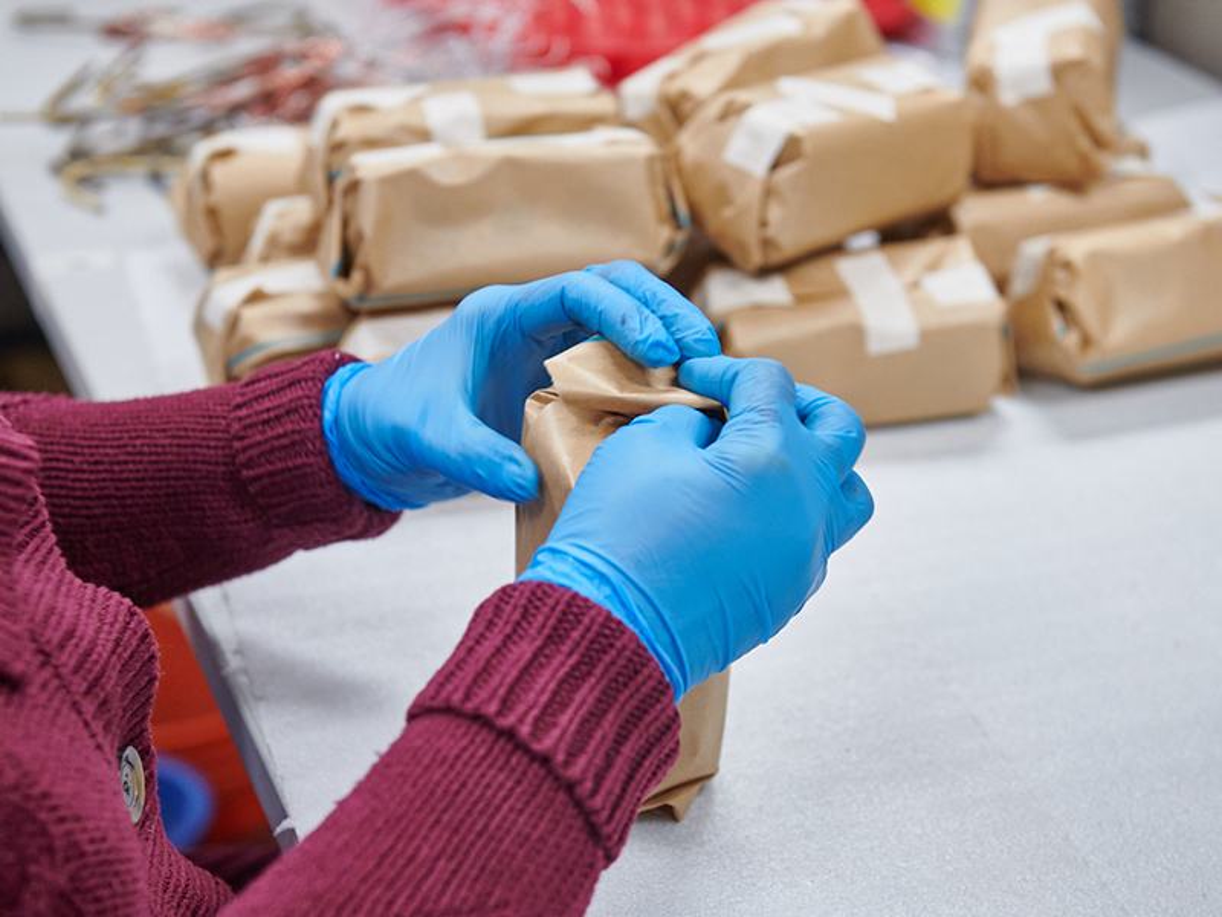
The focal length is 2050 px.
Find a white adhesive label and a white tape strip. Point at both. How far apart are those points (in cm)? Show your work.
White adhesive label: pixel (839, 97), depth ≈ 113.7 cm
White tape strip: pixel (260, 281), depth ≈ 113.7 cm
Gap across the image ≈ 33.7 cm
Depth gap = 113.7 - 113.7 = 0.0 cm
Total distance = sqrt(gap across the image^2 + depth gap^2) = sqrt(33.7^2 + 0.0^2) = 33.7 cm
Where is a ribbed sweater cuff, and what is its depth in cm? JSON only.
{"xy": [567, 699], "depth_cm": 72.5}
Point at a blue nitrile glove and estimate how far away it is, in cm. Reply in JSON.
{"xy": [491, 384], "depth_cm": 92.1}
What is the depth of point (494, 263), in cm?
108.9
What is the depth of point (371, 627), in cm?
100.3
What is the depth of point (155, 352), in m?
1.223
